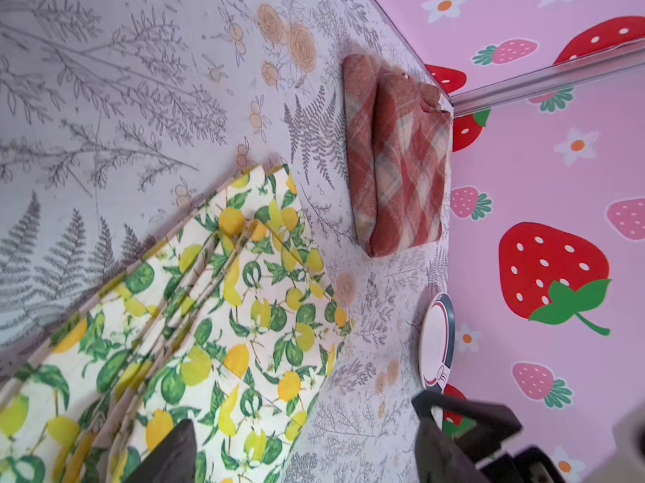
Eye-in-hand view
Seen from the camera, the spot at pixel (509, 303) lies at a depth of 64.0 centimetres.
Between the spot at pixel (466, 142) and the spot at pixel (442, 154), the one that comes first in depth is the spot at pixel (442, 154).
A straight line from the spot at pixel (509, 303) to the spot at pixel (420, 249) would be 25.7 centimetres long.
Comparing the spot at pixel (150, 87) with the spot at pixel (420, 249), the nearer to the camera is the spot at pixel (150, 87).
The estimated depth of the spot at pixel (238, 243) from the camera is 23.0 centimetres.
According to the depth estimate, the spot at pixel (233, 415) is 21.5 centimetres from the camera.
